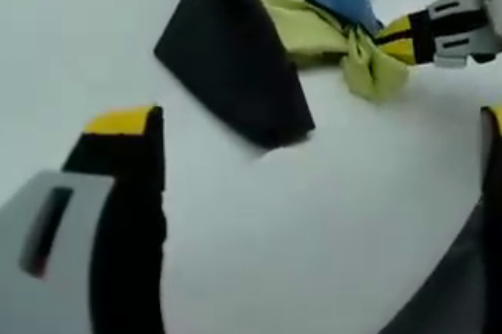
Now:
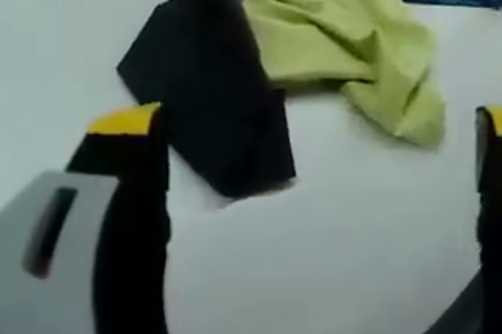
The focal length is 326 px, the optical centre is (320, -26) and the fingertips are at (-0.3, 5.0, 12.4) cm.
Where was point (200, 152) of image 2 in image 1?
[234, 114]
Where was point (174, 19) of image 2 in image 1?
[199, 8]
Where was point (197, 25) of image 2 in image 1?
[220, 13]
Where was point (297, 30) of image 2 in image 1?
[298, 15]
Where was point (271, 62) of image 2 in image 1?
[285, 39]
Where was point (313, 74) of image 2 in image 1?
[317, 48]
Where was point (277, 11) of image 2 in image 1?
[279, 1]
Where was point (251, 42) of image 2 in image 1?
[270, 25]
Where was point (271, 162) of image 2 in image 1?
[293, 120]
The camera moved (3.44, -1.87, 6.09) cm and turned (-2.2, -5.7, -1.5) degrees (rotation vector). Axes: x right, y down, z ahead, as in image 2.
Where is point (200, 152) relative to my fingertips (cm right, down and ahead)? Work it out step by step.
Same point in image 1: (234, 114)
Lens distortion: too large to triangulate
Estimated depth ≈ 18.0 cm
Right of the camera ≈ -7.8 cm
Down from the camera ≈ 11.7 cm
From the fingertips = (right, down, depth) - fingertips = (-7.8, 11.7, 18.0) - (-0.3, 5.0, 12.4) = (-7.5, 6.7, 5.6) cm
Would closing now pinch that exact spot? no
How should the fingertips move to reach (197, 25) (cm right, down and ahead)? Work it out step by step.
Same point in image 1: (220, 13)
Lens distortion: small
With the camera's turn undone = (220, 13) rotated by (2.2, 5.7, 1.5) degrees = (254, -3)
Disparity in x = 254 - 197 = 57 px
Pixels from centre = 254 - 320 = -66 px
Depth = (focal length · move right - pixels from centre · move ahead) / disparity = (326 · 3.44 - (-66) · 6.09) / 57 = (1121.44 - (-401.94)) / 57 = 1523.38 / 57 = 26.7 cm
Right of the camera ≈ -10.6 cm
Down from the camera ≈ 4.4 cm
From the fingertips = (right, down, depth) - fingertips = (-10.6, 4.4, 26.7) - (-0.3, 5.0, 12.4) = (-10.3, -0.6, 14.3) cm
Would closing now pinch that exact spot? no
